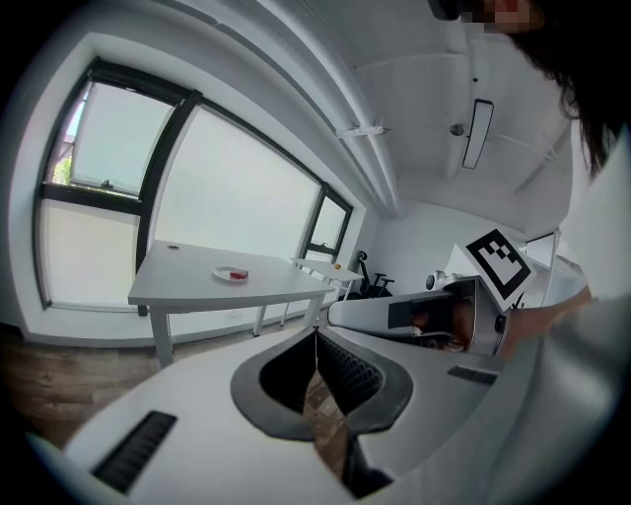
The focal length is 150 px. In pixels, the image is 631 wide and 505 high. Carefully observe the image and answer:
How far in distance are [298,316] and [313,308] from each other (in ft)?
3.515

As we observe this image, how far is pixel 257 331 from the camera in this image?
1.215 metres

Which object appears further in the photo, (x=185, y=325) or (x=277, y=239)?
(x=277, y=239)

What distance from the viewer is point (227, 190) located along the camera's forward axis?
964 mm

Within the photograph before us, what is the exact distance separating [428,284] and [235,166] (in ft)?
4.212

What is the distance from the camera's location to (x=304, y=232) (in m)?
1.723

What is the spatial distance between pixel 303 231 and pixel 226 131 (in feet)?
3.955

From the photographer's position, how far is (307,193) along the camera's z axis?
63.56 inches

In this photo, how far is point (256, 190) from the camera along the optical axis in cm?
115.5

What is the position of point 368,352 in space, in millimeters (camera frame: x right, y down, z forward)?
(27, 53, 67)

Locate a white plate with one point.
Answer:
(231, 275)

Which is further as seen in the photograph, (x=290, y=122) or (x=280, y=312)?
(x=280, y=312)

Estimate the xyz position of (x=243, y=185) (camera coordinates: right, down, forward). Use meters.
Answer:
(-0.580, -0.529, 1.046)

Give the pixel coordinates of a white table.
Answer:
(187, 288)

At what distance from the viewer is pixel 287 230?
1.535 metres

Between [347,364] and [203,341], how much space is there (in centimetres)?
142.4

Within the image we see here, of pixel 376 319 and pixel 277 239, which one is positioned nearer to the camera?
pixel 376 319

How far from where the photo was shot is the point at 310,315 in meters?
0.842

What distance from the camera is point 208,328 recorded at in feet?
3.238
